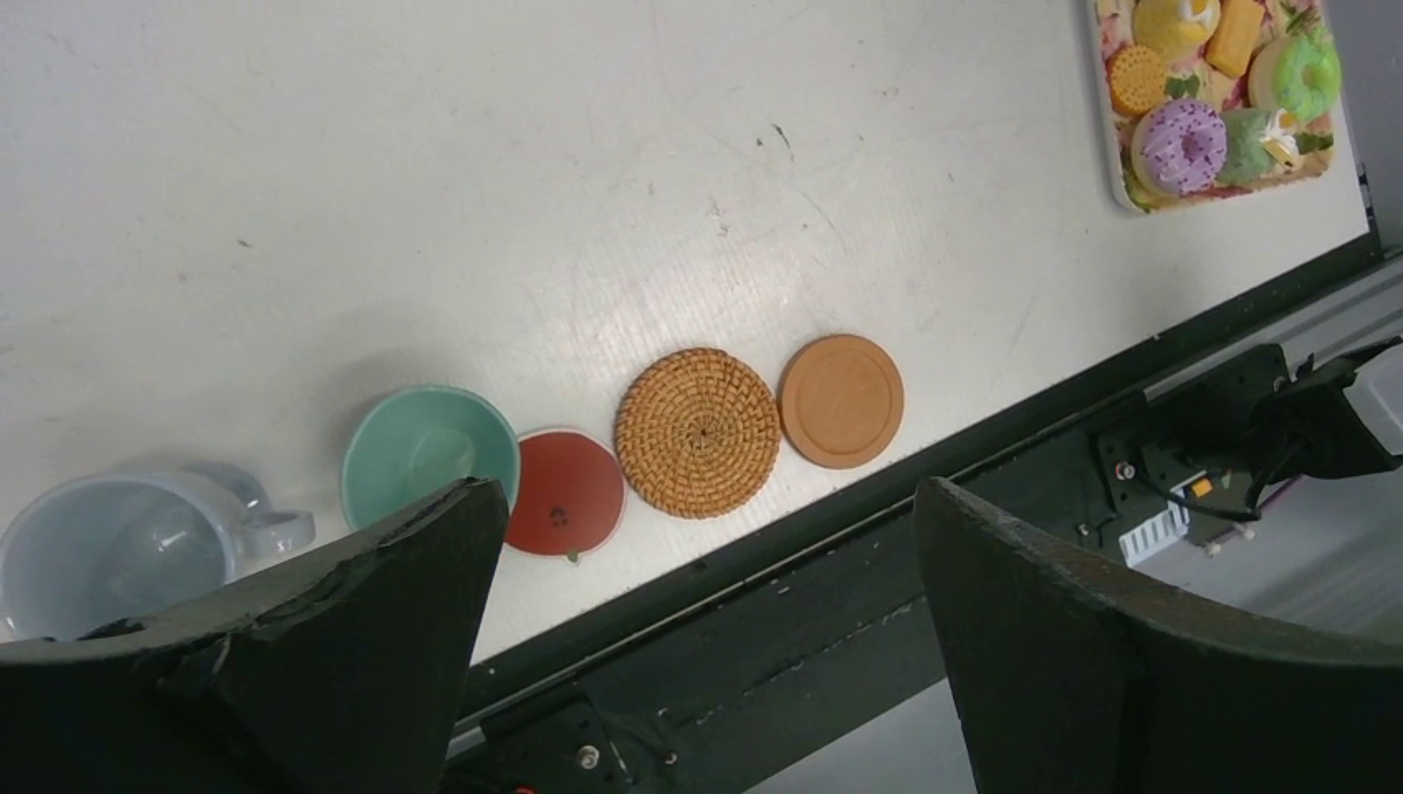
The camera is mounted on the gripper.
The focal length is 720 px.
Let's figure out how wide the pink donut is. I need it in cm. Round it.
7

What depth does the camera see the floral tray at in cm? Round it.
54

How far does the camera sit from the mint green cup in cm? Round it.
41

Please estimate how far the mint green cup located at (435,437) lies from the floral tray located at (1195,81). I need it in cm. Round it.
61

